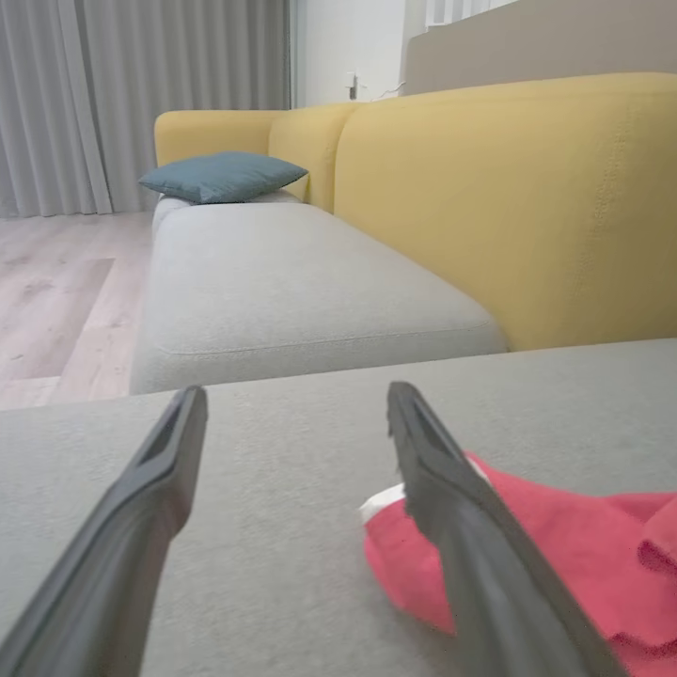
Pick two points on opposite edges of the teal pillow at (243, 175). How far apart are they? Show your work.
Physical span ≈ 64.9 cm
Endpoints: (139, 181), (305, 173)
Apparent span = √((305 − 139)² + (181 − 173)²) = 166 px
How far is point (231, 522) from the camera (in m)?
0.285
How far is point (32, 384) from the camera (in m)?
1.198
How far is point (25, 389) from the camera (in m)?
1.171
